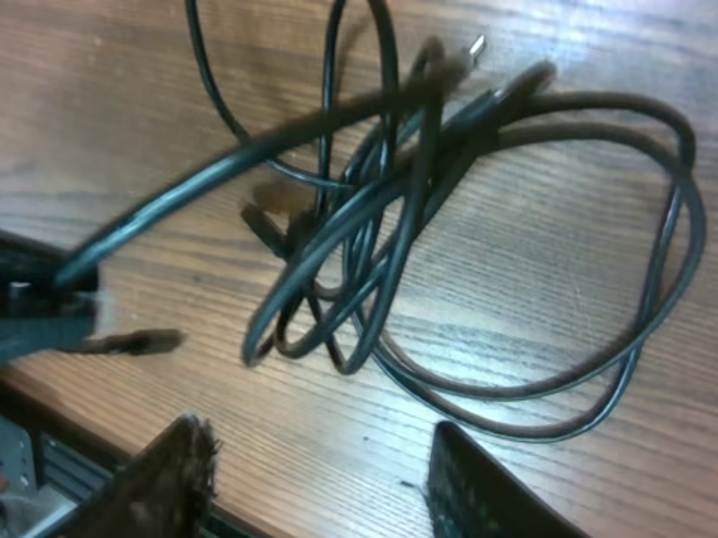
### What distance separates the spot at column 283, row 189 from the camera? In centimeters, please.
23.3 centimeters, roughly.

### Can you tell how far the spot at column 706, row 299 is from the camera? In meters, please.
Roughly 0.182 meters.

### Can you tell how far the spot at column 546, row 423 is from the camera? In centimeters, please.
Somewhere near 22.0 centimeters.

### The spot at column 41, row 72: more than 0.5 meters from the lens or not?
Nope.

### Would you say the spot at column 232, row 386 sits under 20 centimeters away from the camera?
Nope.

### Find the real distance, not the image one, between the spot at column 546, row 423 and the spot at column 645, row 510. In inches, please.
2.1 inches or so.

